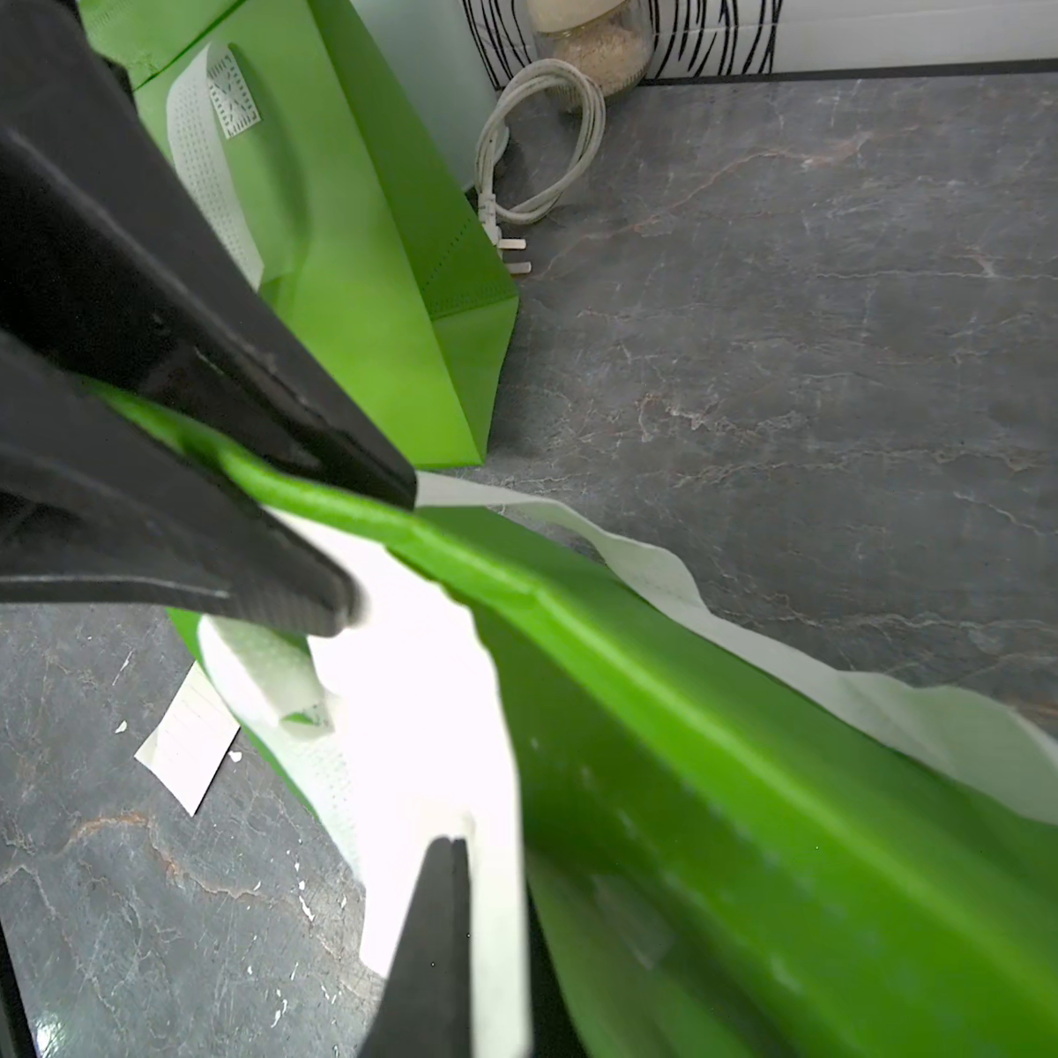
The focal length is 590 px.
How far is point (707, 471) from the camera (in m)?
0.293
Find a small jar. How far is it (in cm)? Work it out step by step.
Position in the image: (599, 34)
Endpoints: (539, 48), (651, 48)
Size in pixels = 651 - 539 = 112 px
True size ≈ 7.9 cm
Depth = focal length × true size / size in pixels = 590 × 7.9 / 112 = 41.6 cm
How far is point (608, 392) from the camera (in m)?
0.339
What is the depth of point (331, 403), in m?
0.085
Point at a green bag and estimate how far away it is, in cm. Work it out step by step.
Position in the image: (387, 284)
Endpoints: (257, 247), (429, 135)
Size in pixels = √((429 - 257)² + (247 - 135)²) = 205 px
True size ≈ 9.8 cm
Depth = focal length × true size / size in pixels = 590 × 9.8 / 205 = 28.2 cm
